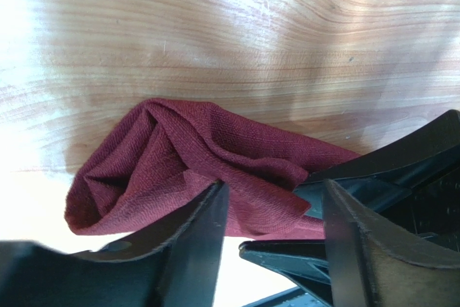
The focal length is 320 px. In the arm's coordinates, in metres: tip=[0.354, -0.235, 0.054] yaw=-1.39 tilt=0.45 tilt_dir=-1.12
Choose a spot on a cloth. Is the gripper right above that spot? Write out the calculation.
Cloth: pixel (180, 143)
Spot straight below the gripper: (260, 160)
Gap right in the image ≈ -0.035 m
Gap up in the image ≈ 0.019 m
Image right, in the arm's axes = (cos(yaw), sin(yaw)) = (cos(-1.39), sin(-1.39)) = (0.180, -0.984)
Image up, in the arm's axes = (-sin(yaw), cos(yaw)) = (0.984, 0.180)
Move = gap right * image right + gap up * image up = -0.035 * (0.180, -0.984) + 0.019 * (0.984, 0.180) = (0.012, 0.038) m
Target = tip + move = (0.354, -0.235) + (0.012, 0.038) = (0.366, -0.197) m
Length of the move = sqrt(0.012^2 + 0.038^2) = 0.040 m
Lined up (within 0.02 m)? 0.040 >= 0.02, so no
